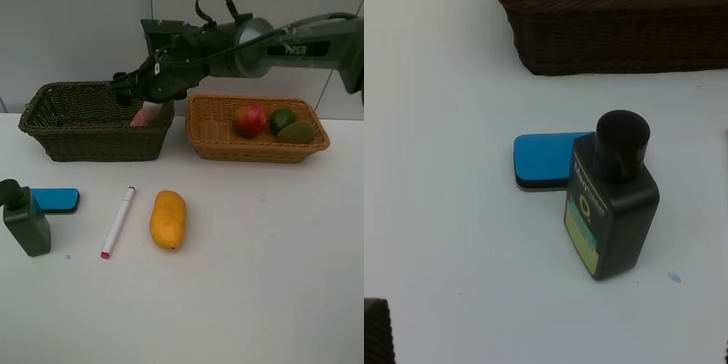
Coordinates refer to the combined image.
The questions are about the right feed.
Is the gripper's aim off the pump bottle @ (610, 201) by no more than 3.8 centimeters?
No
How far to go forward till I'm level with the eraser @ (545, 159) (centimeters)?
31.5
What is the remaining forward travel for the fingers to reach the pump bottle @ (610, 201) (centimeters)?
19.0
